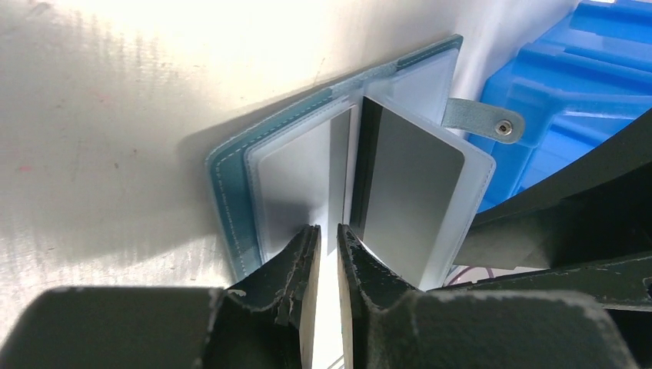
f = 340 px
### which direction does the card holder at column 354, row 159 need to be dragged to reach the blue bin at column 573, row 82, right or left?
right

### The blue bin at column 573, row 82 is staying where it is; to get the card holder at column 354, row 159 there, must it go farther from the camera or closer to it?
farther

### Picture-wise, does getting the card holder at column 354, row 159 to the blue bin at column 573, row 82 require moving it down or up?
up

